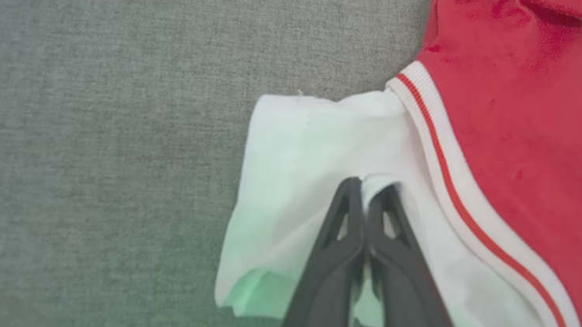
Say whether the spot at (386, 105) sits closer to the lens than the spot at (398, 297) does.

No.

